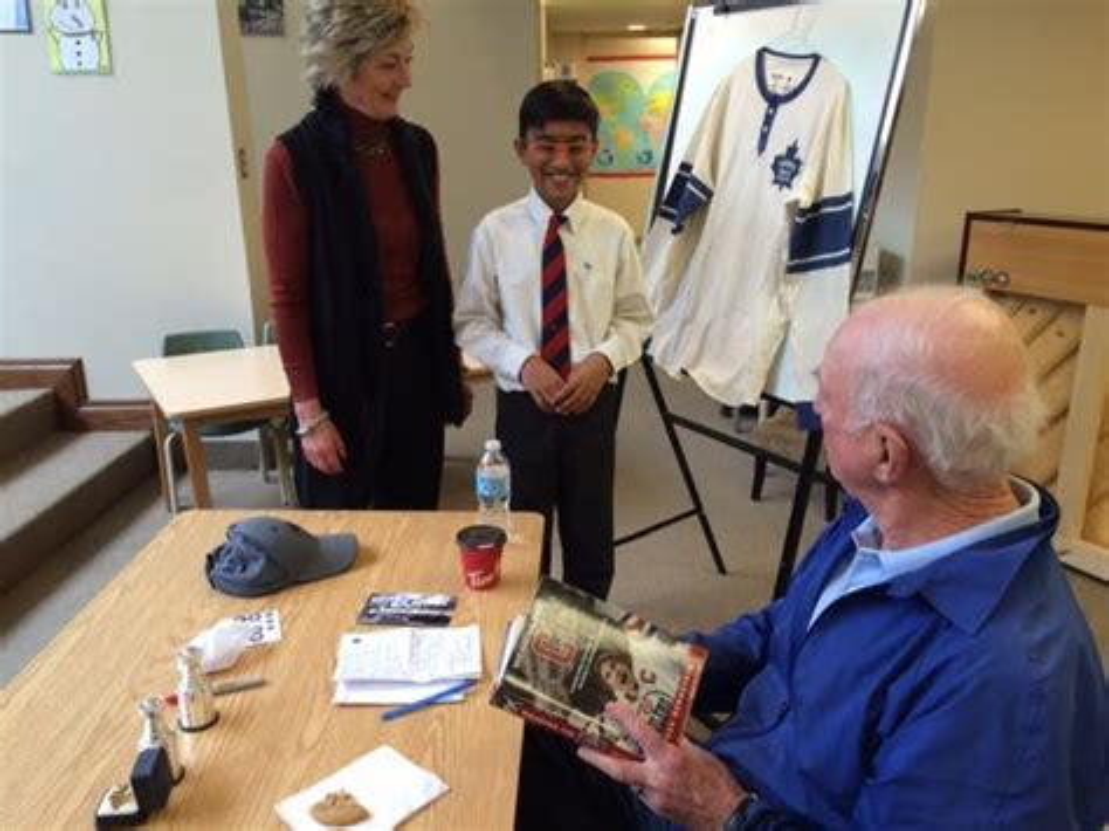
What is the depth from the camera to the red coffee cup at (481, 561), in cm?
135.8
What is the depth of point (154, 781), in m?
0.91
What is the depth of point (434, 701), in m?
1.10
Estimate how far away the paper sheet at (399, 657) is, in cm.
118.1
